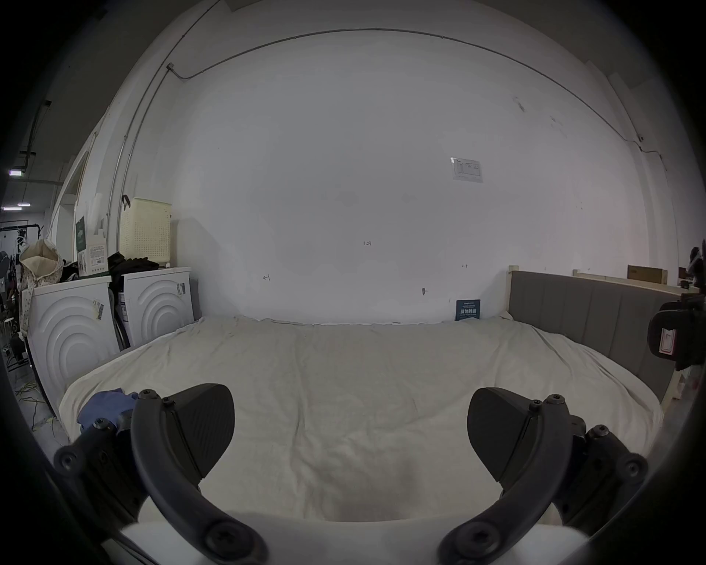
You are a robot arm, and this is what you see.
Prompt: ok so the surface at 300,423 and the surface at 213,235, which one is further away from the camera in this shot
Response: surface at 213,235

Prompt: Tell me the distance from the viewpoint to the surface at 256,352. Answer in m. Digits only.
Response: 0.721

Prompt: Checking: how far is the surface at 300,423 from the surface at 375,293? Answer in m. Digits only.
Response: 0.911

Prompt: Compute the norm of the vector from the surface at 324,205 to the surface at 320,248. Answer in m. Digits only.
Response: 0.262

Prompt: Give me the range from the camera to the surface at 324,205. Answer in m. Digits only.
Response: 1.191

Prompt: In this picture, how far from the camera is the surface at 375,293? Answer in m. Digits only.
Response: 1.225

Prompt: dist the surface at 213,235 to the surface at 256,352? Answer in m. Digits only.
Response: 1.025

